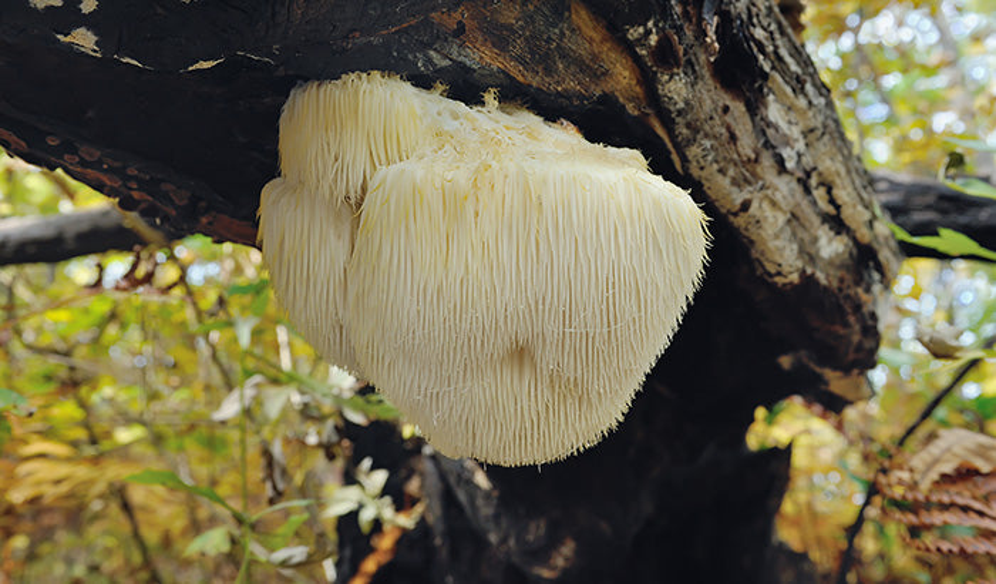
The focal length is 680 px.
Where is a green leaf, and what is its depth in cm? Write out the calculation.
Location: (181, 486)
Endpoints: (130, 475), (245, 517)
Size in the image = sqrt((245 - 130)**2 + (517 - 475)**2) = 122 px
Physical size ~ 8.0 cm
Distance from the camera = focal length * physical size / size in the image = 680 * 8.0 / 122 = 44.6 cm
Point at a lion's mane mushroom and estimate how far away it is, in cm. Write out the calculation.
Location: (474, 261)
Endpoints: (282, 163), (658, 355)
Size in the image = sqrt((658 - 282)**2 + (355 - 163)**2) = 422 px
Physical size ~ 20.0 cm
Distance from the camera = focal length * physical size / size in the image = 680 * 20.0 / 422 = 32.2 cm
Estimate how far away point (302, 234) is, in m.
0.336
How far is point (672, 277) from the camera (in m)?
0.320
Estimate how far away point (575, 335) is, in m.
0.316
